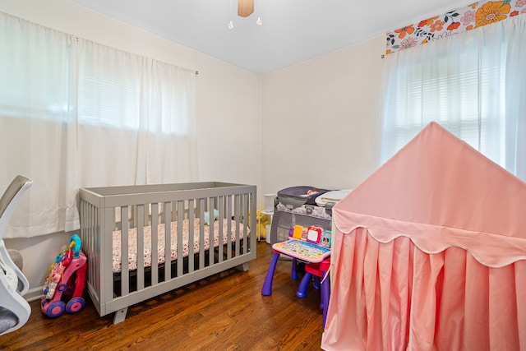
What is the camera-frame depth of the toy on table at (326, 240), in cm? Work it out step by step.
Opposite edges: (327, 230), (327, 247)
Actual size across the view ≈ 14.3 cm
Size in pixels = 247 − 230 = 17 px
Focal length ≈ 240 px
Distance from the camera = focal length × actual size / size in pixels = 240 × 14.3 / 17 = 201.9 cm
